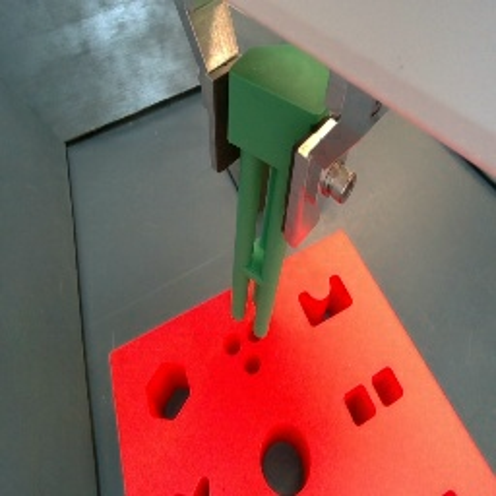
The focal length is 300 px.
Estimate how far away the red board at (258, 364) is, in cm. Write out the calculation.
True size ≈ 24.9 cm
Edge pixels: (111, 364), (423, 364)
Size in the image = 423 - 111 = 312 px
Distance from the camera = focal length * true size / size in the image = 300 * 24.9 / 312 = 23.9 cm
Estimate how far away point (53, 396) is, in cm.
25.9
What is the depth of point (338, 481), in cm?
20.2
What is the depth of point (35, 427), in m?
0.238
